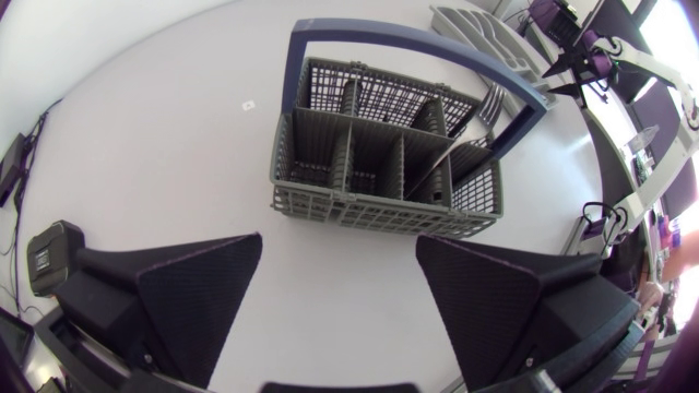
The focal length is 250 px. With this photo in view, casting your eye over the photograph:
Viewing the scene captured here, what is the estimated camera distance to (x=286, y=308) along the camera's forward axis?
9.93 inches

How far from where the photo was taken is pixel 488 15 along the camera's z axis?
54.1 cm

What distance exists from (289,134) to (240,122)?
0.461 feet

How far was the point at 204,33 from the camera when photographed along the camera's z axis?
0.413 meters

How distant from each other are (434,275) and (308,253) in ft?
0.702

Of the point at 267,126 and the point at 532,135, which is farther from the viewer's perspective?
the point at 532,135

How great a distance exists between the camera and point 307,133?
0.828 ft

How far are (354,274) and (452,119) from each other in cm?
23.4

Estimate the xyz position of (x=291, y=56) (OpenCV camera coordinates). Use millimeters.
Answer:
(-33, -83, 151)

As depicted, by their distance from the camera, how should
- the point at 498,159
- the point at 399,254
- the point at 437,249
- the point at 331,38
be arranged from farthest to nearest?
the point at 399,254 > the point at 498,159 > the point at 331,38 > the point at 437,249

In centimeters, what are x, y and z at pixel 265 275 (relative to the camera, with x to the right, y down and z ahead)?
(-8.5, 11.3, 26.4)

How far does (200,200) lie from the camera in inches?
11.25

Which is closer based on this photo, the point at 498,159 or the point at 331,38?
the point at 331,38

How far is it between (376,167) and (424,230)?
0.316ft

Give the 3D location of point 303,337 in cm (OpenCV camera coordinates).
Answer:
(-4.2, 18.4, 24.1)

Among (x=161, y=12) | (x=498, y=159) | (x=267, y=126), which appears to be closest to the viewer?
(x=498, y=159)

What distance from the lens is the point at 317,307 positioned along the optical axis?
0.258 m

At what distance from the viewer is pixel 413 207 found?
19.9cm

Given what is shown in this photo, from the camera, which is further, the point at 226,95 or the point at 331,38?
the point at 226,95

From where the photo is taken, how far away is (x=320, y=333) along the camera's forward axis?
246 millimetres

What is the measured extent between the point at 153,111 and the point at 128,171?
0.113m

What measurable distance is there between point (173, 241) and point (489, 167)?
0.391 meters

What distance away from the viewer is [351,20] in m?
0.133
